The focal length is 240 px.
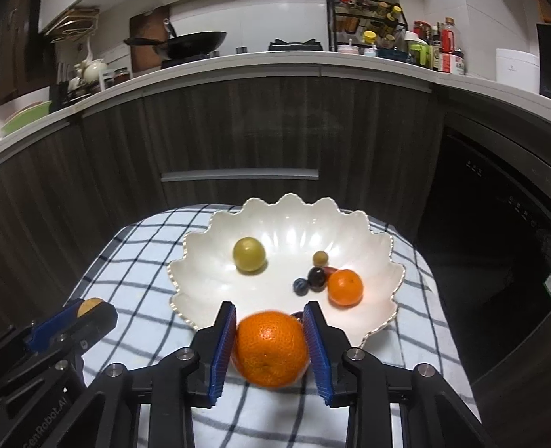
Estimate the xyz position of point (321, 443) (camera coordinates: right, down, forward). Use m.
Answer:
(0.045, 0.202, 0.156)

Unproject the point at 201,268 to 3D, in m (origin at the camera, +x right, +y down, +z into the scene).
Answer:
(-0.102, 0.061, 0.321)

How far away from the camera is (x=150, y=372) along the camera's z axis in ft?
0.212

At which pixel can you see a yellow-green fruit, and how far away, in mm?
[249,253], 329 mm

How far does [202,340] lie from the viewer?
0.275ft

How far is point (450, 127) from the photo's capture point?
0.549 meters

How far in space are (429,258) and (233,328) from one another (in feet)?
2.738

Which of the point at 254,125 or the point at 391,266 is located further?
the point at 254,125

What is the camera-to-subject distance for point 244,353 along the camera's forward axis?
103 mm

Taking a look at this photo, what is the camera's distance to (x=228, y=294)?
1.033 ft

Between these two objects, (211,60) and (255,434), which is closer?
(255,434)

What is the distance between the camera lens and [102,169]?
84.3 centimetres

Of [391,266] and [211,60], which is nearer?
[391,266]

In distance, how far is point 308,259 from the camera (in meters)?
0.363

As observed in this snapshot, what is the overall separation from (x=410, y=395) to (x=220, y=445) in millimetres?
205

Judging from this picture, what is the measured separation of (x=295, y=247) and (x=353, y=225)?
0.097 m

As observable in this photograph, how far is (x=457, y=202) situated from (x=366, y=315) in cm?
53.9

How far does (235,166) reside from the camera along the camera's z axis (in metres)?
0.808
